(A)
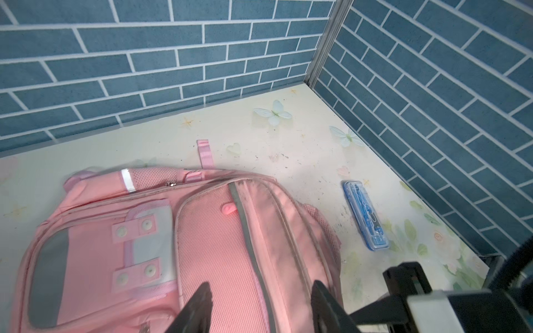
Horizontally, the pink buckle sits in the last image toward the left.
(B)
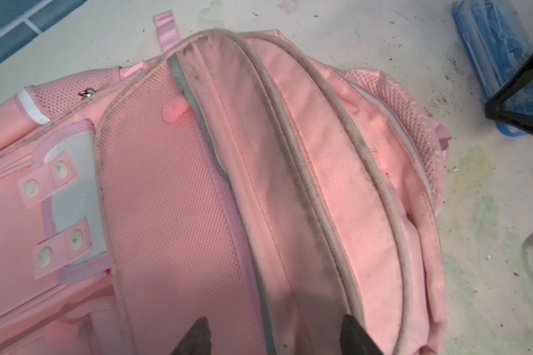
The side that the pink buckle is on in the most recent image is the left.
